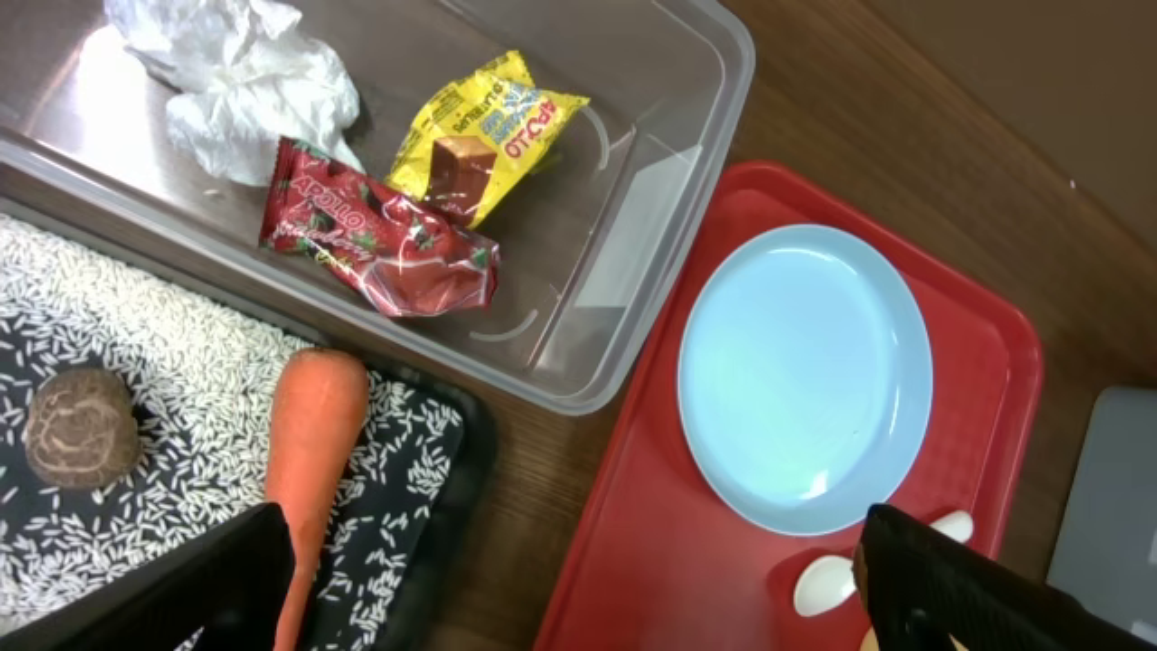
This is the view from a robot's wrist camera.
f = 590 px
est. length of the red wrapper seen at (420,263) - 10.6 cm
